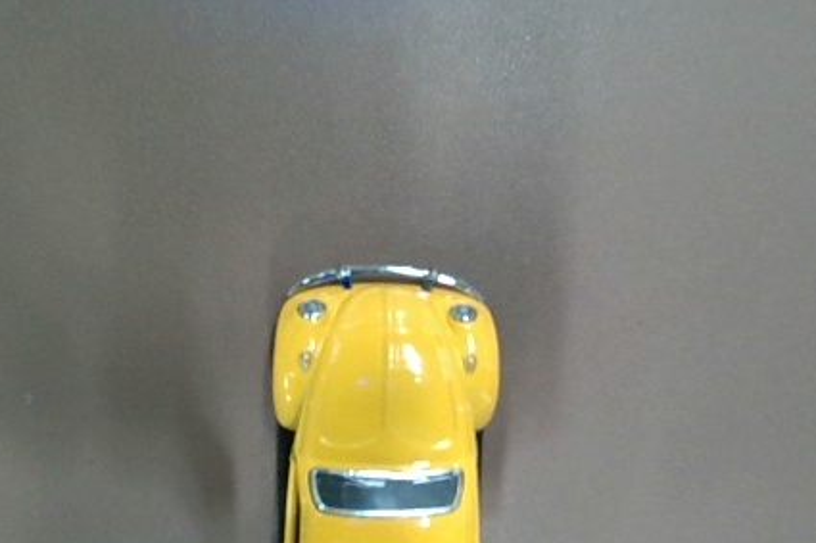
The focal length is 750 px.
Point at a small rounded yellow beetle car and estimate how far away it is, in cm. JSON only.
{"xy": [379, 505], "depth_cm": 14.2}
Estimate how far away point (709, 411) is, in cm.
18.0
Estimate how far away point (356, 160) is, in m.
0.160
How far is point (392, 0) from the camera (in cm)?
15.5
